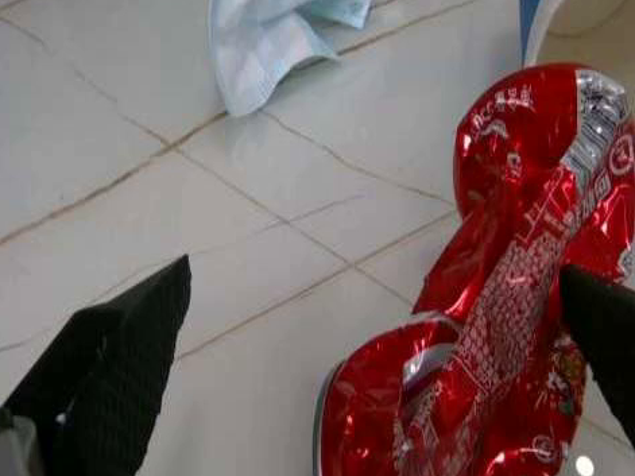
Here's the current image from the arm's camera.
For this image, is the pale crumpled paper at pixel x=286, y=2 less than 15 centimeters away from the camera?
No.
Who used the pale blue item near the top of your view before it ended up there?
I can't tell from the photo who used it.
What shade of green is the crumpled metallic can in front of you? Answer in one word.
Red
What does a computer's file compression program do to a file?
makes it take less space
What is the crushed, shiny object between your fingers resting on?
a pale, cracked tiled surface
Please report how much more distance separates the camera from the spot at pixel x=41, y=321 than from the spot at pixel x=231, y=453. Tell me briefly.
Close to 5.0 centimeters.
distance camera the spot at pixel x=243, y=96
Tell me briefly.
The spot at pixel x=243, y=96 sits about 24.1 centimeters away.
